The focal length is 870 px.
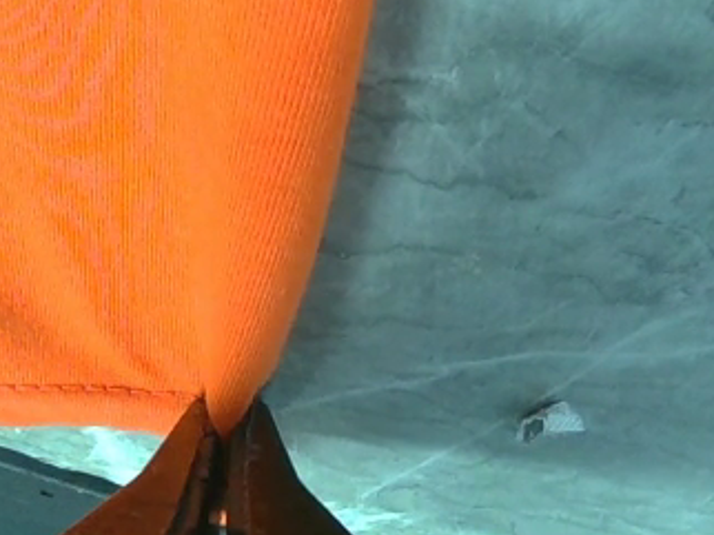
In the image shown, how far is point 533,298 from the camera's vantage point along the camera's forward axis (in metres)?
0.111

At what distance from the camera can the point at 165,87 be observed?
0.095 m

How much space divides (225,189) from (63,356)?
0.052 m

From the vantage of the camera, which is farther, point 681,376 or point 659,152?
point 681,376

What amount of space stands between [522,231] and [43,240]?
2.44 inches

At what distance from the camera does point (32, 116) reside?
100 millimetres

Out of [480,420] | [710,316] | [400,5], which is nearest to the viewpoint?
[400,5]

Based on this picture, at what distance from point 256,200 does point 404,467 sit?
70 millimetres

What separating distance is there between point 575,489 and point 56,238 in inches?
3.57

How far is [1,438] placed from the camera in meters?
0.185

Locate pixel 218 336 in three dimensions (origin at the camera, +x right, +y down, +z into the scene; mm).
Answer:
(-19, 10, 119)

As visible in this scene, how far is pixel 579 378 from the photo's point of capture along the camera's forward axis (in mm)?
121

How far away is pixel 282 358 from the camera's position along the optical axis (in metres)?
0.134

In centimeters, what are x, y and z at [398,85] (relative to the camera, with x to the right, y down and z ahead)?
(0.4, -1.8, 9.1)

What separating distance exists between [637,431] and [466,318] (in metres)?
0.033

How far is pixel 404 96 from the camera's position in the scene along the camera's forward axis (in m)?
0.092

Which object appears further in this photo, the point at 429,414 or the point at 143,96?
the point at 429,414

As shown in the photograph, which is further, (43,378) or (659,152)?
(43,378)

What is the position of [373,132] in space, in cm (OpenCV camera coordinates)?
(0.2, -1.5, 9.6)

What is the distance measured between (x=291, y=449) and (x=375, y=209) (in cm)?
6.6

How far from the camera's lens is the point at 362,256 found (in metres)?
0.112

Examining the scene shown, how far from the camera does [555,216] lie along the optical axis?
100 mm

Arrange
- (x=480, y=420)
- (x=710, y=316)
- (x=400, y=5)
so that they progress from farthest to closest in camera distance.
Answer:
(x=480, y=420), (x=710, y=316), (x=400, y=5)
